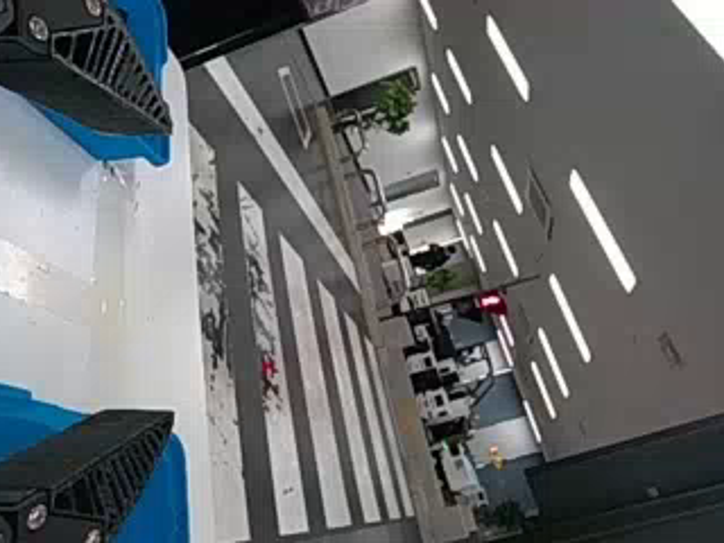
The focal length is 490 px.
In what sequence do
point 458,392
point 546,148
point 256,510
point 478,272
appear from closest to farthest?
point 256,510, point 546,148, point 478,272, point 458,392

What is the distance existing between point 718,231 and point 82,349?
11.024ft

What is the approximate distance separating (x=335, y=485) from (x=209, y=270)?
1.89m

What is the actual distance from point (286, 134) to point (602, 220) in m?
3.48

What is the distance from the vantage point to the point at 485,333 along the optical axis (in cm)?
1054.9

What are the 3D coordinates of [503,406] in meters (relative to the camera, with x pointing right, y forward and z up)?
(3.144, 11.025, -3.004)

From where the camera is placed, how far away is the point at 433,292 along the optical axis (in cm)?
876.4

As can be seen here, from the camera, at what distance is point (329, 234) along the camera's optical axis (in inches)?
251.46

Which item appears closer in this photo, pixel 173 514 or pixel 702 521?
pixel 173 514

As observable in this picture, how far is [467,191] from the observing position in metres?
8.37

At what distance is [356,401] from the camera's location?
15.979 feet

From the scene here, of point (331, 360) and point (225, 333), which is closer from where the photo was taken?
point (225, 333)

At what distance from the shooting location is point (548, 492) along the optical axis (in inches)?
57.52

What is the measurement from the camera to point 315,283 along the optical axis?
4.76m

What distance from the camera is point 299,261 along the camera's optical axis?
4447mm

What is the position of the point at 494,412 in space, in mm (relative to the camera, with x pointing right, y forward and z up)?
(2947, 11039, -3160)

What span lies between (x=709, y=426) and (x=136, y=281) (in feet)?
5.32

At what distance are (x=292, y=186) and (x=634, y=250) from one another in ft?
10.61

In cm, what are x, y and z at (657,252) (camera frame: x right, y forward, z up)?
(218.4, 366.5, 14.4)

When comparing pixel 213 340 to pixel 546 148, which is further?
pixel 546 148

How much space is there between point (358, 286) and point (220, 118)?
13.392 ft

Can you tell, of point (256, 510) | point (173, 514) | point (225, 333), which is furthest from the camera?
point (225, 333)

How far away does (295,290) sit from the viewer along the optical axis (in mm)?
3980
